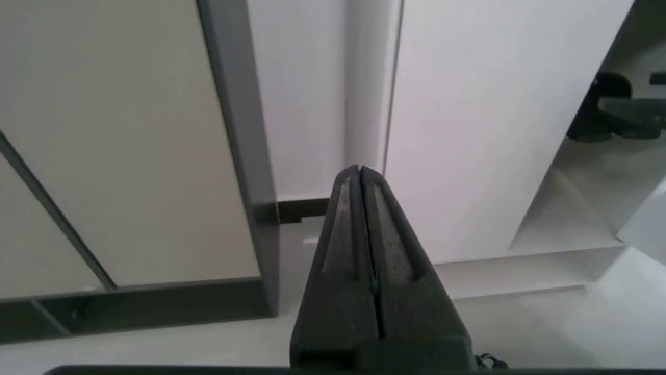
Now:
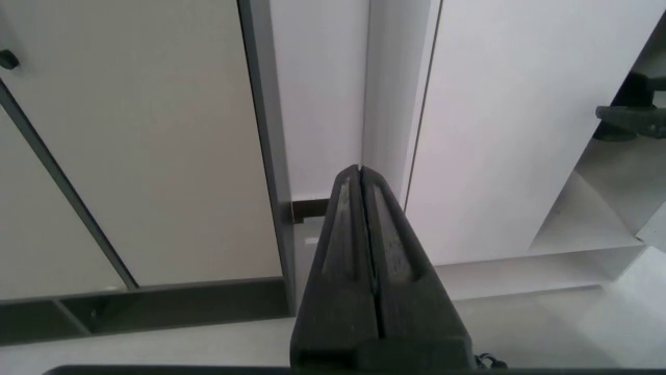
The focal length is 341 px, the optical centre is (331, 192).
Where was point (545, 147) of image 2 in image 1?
[519, 146]
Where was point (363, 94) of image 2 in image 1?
[344, 94]
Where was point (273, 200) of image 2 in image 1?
[245, 200]
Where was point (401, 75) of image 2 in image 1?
[371, 75]
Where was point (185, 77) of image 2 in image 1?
[151, 77]
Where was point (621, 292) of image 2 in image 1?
[603, 292]
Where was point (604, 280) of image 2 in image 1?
[587, 281]
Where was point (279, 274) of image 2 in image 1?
[257, 274]
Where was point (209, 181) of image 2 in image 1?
[181, 181]
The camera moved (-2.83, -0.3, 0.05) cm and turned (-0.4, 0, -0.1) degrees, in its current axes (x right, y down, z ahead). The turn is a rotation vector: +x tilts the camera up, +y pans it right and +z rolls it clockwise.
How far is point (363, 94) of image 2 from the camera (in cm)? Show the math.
In image 1: (344, 94)
Lens distortion: small
Corrected for the turn = (344, 94) rotated by (0.4, 0, 0.1) degrees = (344, 91)
Disparity in x = 344 − 363 = -19 px
Pixels from centre = 344 − 331 = 13 px
Depth = (focal length × move right − pixels from centre × move ahead) ÷ disparity = (341 × (-2.83) − 13 × 0.05) ÷ (-19) = (-965.03 − 0.65) ÷ (-19) = -965.68 ÷ (-19) = 50.8 cm
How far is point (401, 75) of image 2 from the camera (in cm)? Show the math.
In image 1: (371, 75)
Lens distortion: small
Corrected for the turn = (371, 75) rotated by (0.4, 0, 0.1) degrees = (371, 72)
Disparity in x = 371 − 401 = -30 px
Pixels from centre = 371 − 331 = 40 px
Depth = (focal length × move right − pixels from centre × move ahead) ÷ disparity = (341 × (-2.83) − 40 × 0.05) ÷ (-30) = (-965.03 − 2) ÷ (-30) = -967.03 ÷ (-30) = 32.2 cm
